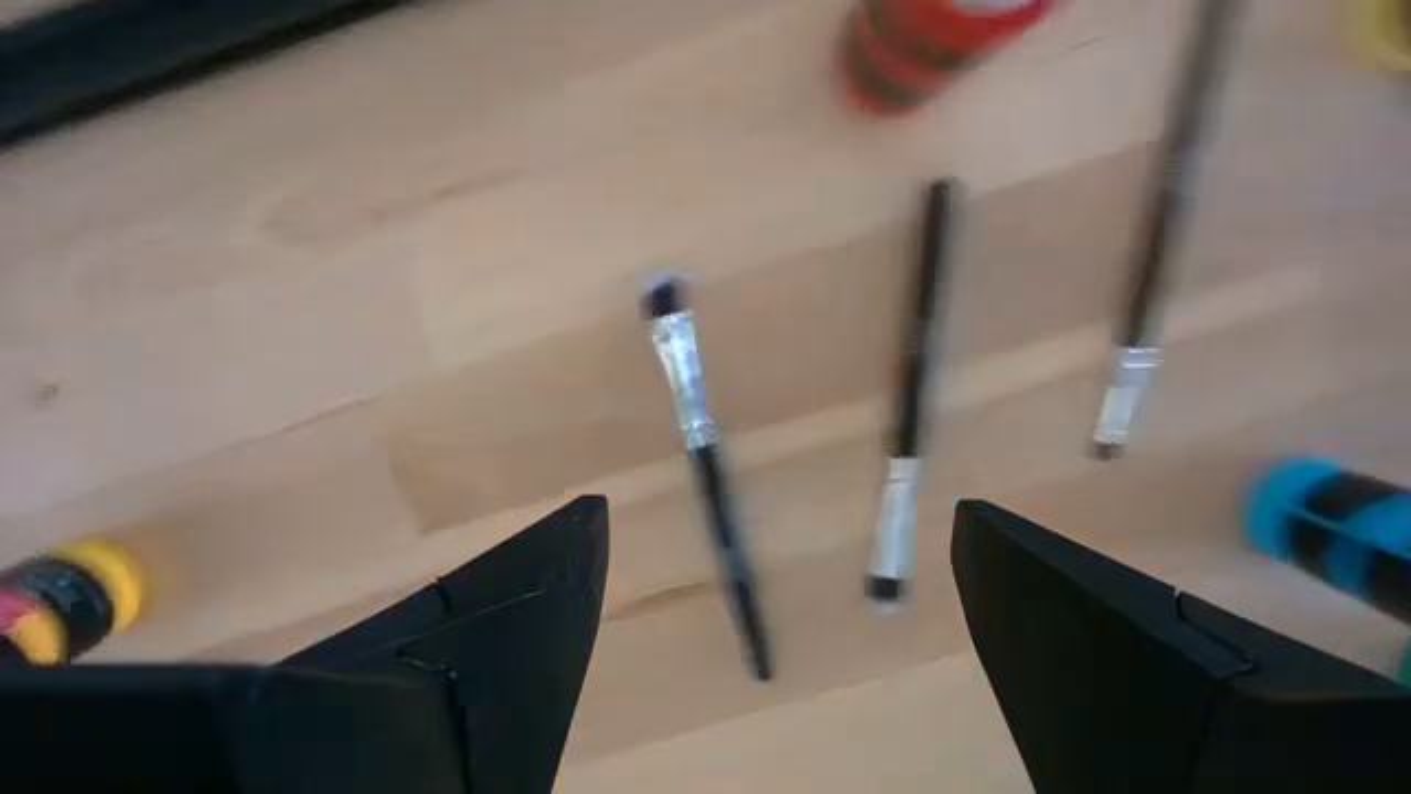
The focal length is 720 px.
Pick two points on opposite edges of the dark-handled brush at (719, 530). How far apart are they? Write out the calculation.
Real span ≈ 13.5 cm
Opposite edges: (660, 280), (754, 675)
Span in the image = √((754 − 660)² + (675 − 280)²) = 406 px
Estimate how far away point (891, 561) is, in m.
0.23
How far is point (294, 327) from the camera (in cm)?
21.8
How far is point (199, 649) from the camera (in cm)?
23.9
